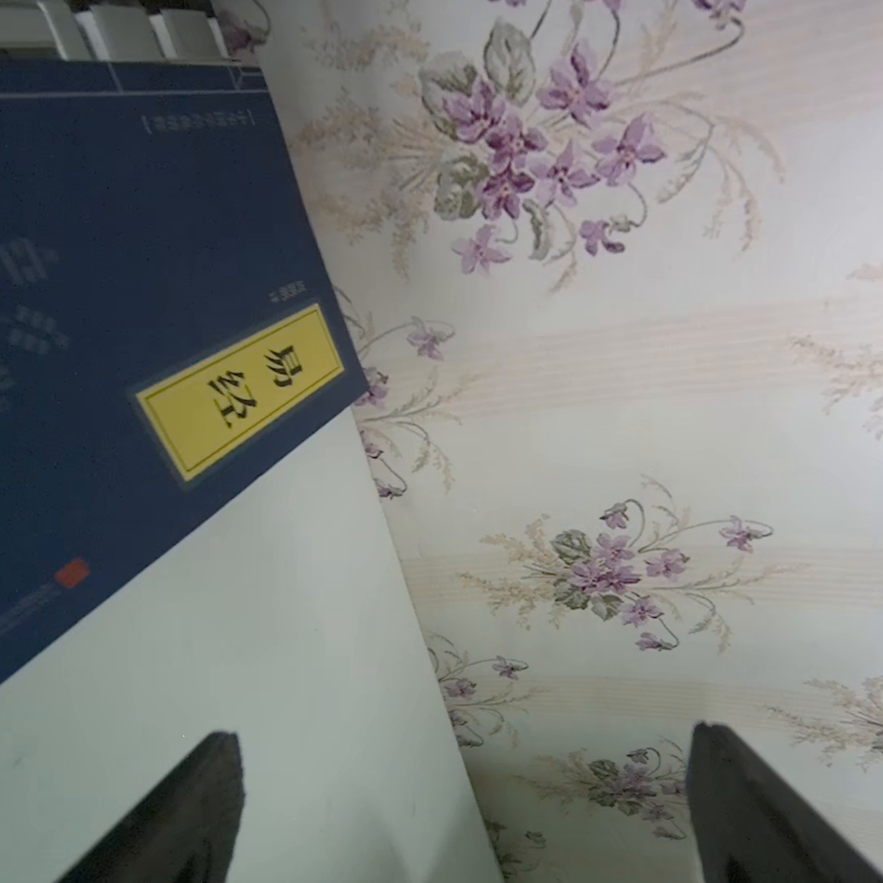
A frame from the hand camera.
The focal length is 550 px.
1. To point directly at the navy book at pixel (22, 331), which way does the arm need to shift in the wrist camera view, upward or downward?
Up, in the camera frame.
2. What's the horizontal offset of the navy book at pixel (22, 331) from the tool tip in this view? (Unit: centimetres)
That's 12 cm to the left.
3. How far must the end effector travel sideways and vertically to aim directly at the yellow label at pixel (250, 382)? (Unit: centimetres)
8 cm to the left and 1 cm up.
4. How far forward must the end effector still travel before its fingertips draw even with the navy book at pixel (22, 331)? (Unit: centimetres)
The navy book at pixel (22, 331) is 8 cm ahead.
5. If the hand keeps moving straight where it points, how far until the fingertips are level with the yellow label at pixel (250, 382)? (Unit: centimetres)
About 14 cm.
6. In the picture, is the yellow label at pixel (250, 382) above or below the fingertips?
In the picture, the yellow label at pixel (250, 382) is above the fingertips.
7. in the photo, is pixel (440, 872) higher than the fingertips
No.
